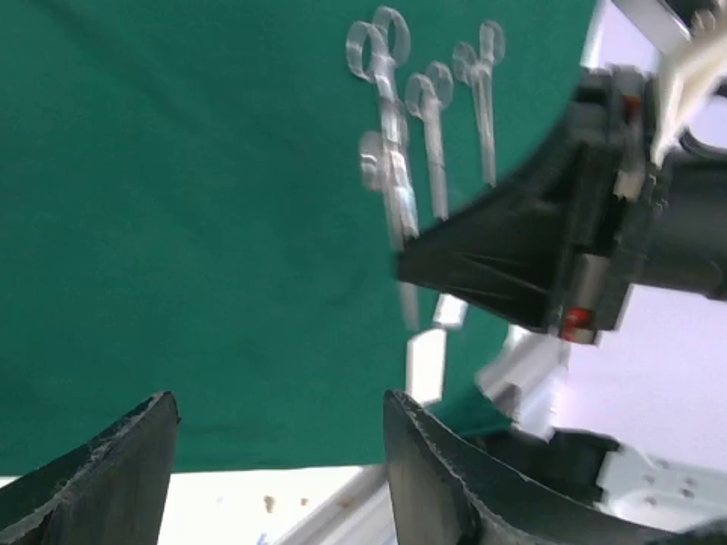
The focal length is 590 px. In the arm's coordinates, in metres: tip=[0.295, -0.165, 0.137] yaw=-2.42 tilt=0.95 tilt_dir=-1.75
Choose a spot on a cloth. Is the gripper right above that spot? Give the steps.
Cloth: pixel (103, 204)
Going straight down, the gripper lands at: (51, 295)
Offset right in the image ~ 0.026 m
Offset up in the image ~ 0.032 m
Image right, in the arm's axes = (cos(yaw), sin(yaw)) = (cos(-2.42), sin(-2.42)) = (-0.751, -0.661)
Image up, in the arm's axes = (-sin(yaw), cos(yaw)) = (0.661, -0.751)
Move = offset right * image right + offset up * image up = 0.026 * (-0.751, -0.661) + 0.032 * (0.661, -0.751) = (0.002, -0.041) m
Goal = tip + move = (0.295, -0.165) + (0.002, -0.041) = (0.297, -0.206) m
Distance to move = sqrt(0.002**2 + (-0.041)**2) = 0.041 m
Lined up (within 0.02 m)? 0.041 >= 0.02, so no
